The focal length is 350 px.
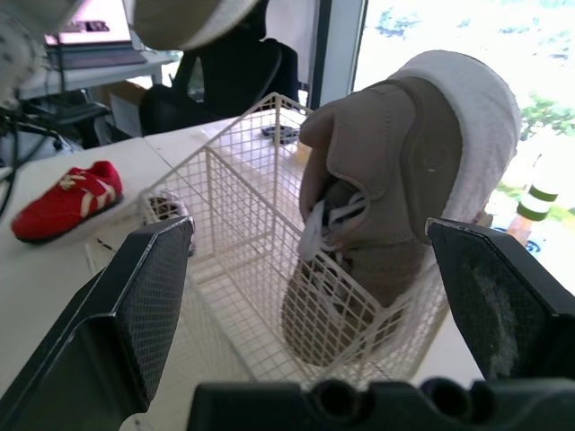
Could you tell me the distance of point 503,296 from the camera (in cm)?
6.8

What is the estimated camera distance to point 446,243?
0.300ft

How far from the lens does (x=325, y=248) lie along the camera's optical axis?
0.223m

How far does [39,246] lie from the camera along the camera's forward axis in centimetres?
49.3

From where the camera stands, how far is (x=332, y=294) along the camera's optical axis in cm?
25.9

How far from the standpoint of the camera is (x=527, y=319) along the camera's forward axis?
2.43 inches

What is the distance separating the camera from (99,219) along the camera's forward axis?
55.1cm

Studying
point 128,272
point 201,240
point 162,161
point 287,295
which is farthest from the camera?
point 162,161

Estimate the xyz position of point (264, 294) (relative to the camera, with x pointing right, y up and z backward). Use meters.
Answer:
(-0.025, -0.101, -0.442)

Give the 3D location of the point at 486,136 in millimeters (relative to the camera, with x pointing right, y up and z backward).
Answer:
(103, 40, -178)

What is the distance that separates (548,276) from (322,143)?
0.133 meters

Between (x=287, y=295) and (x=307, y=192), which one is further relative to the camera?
(x=287, y=295)

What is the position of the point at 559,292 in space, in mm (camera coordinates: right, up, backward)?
(48, -14, -61)

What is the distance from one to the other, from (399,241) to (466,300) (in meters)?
0.122

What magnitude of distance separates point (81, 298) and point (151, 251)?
16mm

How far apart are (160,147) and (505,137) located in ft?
2.285

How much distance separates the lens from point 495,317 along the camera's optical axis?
70 millimetres

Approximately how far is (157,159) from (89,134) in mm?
466

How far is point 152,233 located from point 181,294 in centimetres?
2.1

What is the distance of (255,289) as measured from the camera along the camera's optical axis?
44.8 cm

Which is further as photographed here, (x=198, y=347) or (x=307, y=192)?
(x=198, y=347)

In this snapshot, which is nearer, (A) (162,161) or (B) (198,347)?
(B) (198,347)

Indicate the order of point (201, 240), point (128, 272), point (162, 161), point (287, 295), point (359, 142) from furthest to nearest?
1. point (162, 161)
2. point (201, 240)
3. point (287, 295)
4. point (359, 142)
5. point (128, 272)
